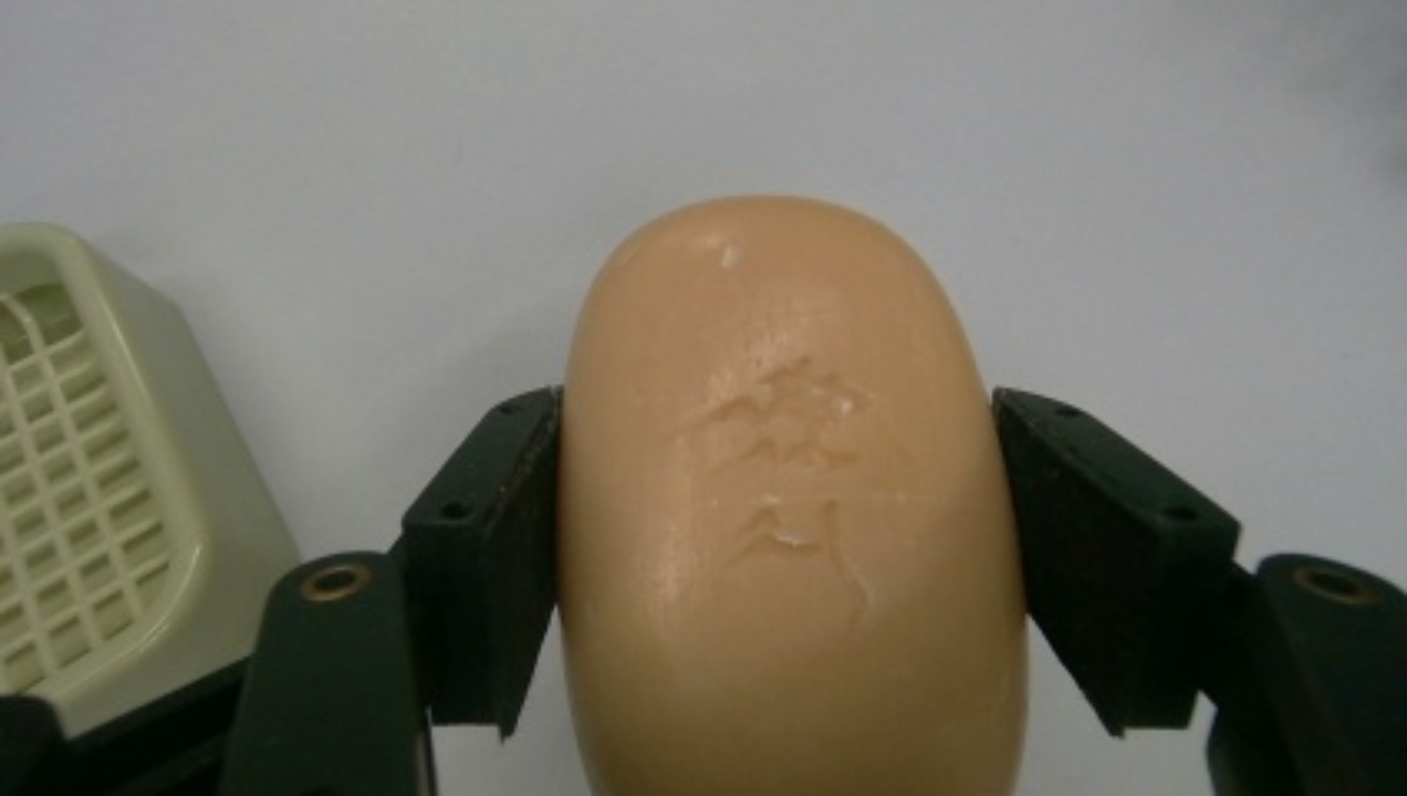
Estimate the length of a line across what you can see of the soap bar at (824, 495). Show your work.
Actual size ~ 5.3 cm
Edges: (562, 495), (1007, 495)
Apparent size = 1007 - 562 = 445 px
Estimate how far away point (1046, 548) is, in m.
0.082
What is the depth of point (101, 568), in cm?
15.4
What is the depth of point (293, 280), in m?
0.202
